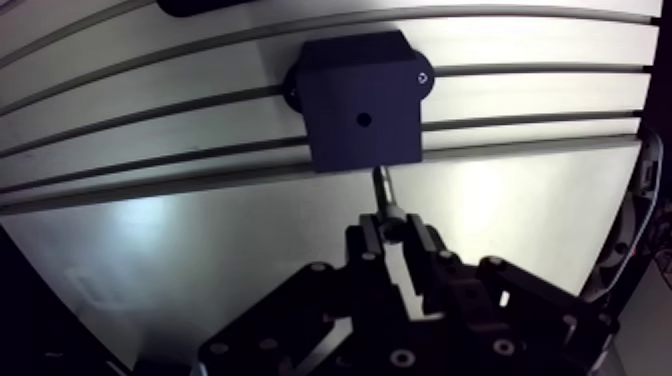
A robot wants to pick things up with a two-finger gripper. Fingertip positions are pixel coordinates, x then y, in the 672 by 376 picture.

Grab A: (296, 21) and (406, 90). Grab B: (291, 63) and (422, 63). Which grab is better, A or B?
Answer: B

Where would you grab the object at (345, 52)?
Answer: [[297, 108], [424, 93]]

